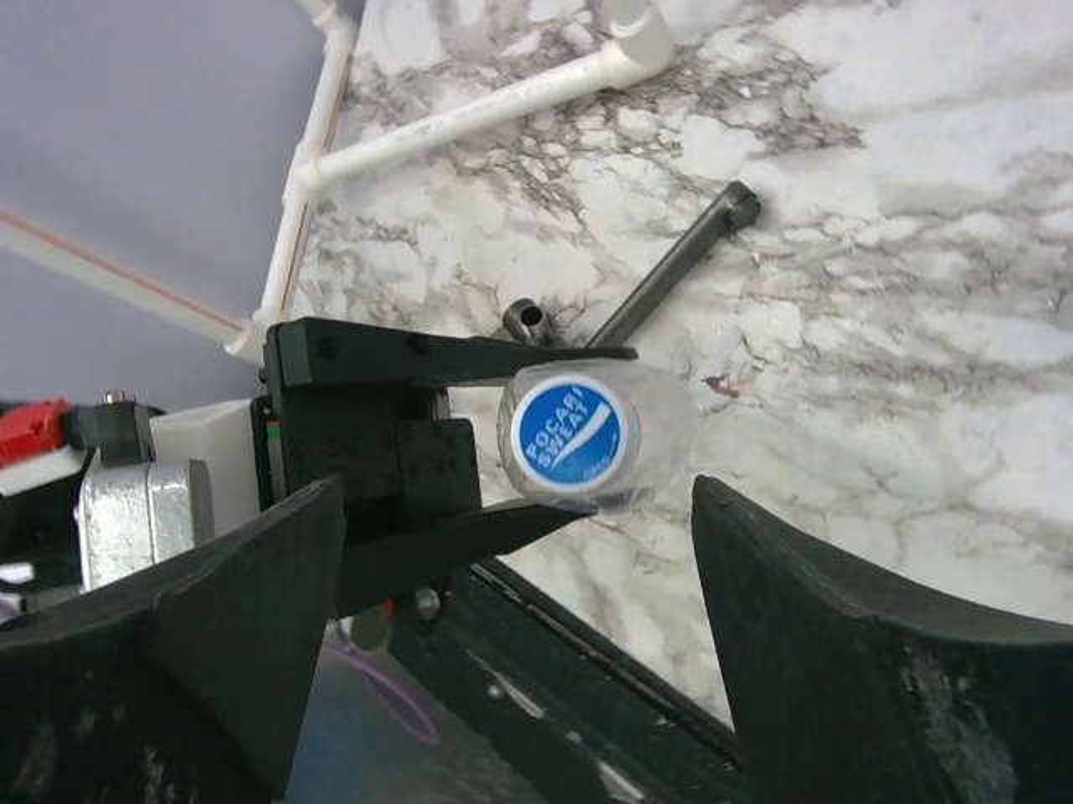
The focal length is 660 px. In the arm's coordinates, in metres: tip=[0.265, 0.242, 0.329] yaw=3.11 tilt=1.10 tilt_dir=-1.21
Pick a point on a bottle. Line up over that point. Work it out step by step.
Bottle: at (594, 431)
Where the gripper would land: (539, 491)
Gap right in the picture ≈ 0.013 m
Gap up in the picture ≈ 0.013 m
Picture right, in the arm's axes = (cos(yaw), sin(yaw)) = (cos(3.11), sin(3.11)) = (-1.000, 0.032)
Picture up, in the arm's axes = (-sin(yaw), cos(yaw)) = (-0.032, -1.000)
Move = gap right * picture right + gap up * picture up = 0.013 * (-1.000, 0.032) + 0.013 * (-0.032, -1.000) = (-0.013, -0.013) m
New position = tip + move = (0.265, 0.242) + (-0.013, -0.013) = (0.252, 0.229) m
Distance to move = sqrt((-0.013)^2 + (-0.013)^2) = 0.018 m
Lined up to begin with (within 0.02 m)? 0.018 < 0.02, so yes
